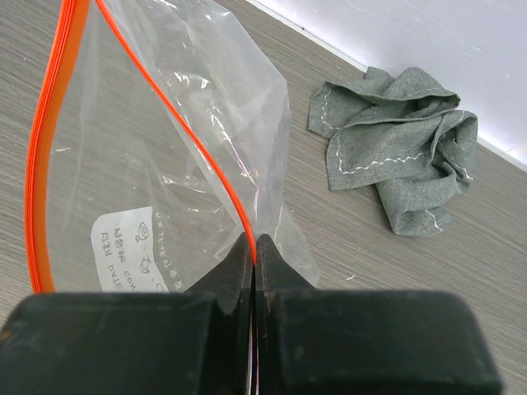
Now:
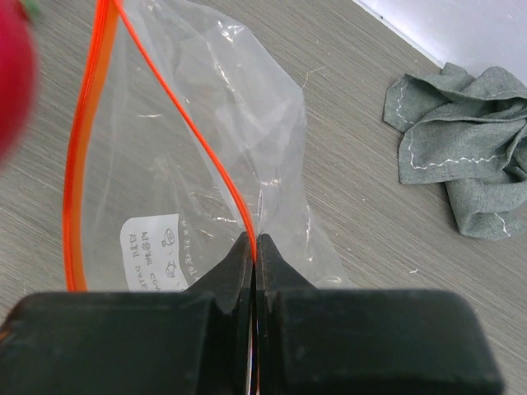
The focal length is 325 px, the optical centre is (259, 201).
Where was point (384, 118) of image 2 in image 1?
[308, 127]
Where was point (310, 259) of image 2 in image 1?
hidden
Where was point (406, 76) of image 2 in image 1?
[327, 83]
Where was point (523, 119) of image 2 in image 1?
[439, 116]
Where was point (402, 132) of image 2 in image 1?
[328, 139]
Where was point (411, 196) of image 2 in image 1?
[342, 201]
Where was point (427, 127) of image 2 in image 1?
[353, 132]
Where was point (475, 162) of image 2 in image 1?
[402, 161]
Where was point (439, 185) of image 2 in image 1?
[370, 188]
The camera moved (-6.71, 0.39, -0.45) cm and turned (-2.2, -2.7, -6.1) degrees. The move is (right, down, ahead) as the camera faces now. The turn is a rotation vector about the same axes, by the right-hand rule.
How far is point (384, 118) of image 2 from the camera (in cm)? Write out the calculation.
In image 1: (308, 127)
Lens distortion: small
With the camera's turn undone = (308, 127) rotated by (2.2, 2.7, 6.1) degrees = (333, 120)
Shift in x = 333 - 384 = -51 px
Pixels from centre = 333 - 259 = 74 px
Depth = (focal length · move right - pixels from centre · move ahead) / shift = (325 · (-6.71) - 74 · (-0.45)) / (-51) = (-2180.75 - (-33.3)) / (-51) = -2147.45 / (-51) = 42.1 cm
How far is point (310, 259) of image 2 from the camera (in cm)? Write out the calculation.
In image 1: hidden, so can't triangulate
Estimated depth ≈ 34.2 cm
